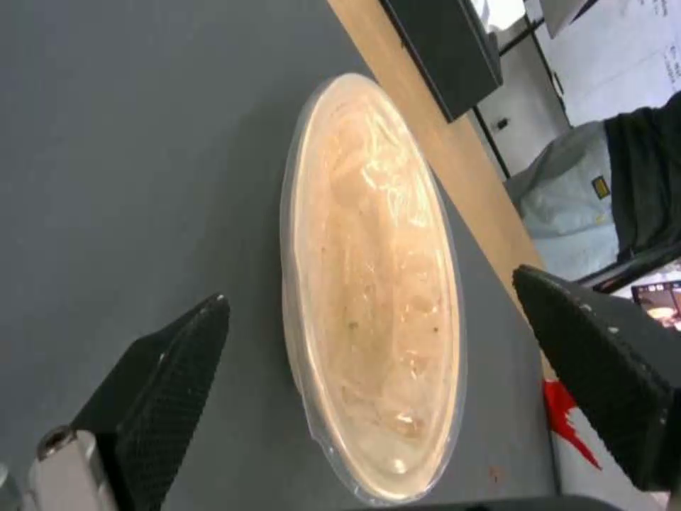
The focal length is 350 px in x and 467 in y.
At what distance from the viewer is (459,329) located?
24.2 centimetres

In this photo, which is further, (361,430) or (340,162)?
(340,162)

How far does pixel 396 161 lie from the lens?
26.1 cm

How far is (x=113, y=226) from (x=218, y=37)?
129 millimetres

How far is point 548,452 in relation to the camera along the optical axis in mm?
505

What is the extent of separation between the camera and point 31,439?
0.387ft

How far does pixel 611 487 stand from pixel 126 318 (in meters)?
0.560

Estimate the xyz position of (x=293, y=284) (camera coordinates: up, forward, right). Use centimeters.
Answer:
(-0.8, 14.6, -2.0)

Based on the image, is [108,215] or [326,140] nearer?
[108,215]

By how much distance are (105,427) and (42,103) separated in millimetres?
134

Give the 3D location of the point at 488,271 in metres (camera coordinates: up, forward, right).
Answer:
(-0.014, 0.503, 0.217)

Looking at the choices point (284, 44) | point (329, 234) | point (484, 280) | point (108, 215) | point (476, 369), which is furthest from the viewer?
point (484, 280)

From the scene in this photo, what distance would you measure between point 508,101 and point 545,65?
314 mm

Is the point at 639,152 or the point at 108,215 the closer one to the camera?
the point at 108,215

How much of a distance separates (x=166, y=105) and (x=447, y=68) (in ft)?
1.446

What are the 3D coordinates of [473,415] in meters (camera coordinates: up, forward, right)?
(-0.121, 0.351, 0.137)

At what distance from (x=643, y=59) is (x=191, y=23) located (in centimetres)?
265.4

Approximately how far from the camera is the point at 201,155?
0.651 ft

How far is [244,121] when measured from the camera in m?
0.231

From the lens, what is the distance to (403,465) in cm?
17.0

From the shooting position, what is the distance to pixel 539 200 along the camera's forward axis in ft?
3.880

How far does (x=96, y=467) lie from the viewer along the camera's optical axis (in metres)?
0.066

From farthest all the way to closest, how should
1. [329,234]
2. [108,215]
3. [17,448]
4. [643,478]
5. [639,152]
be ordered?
[639,152] > [329,234] > [108,215] > [17,448] > [643,478]
